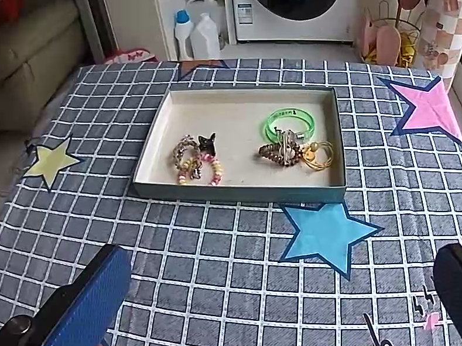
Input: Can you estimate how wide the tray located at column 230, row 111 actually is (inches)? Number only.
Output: 11.9
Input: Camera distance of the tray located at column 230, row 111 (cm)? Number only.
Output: 60.3
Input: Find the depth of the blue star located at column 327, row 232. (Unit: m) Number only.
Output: 0.447
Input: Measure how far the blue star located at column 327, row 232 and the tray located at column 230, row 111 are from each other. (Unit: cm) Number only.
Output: 27.0
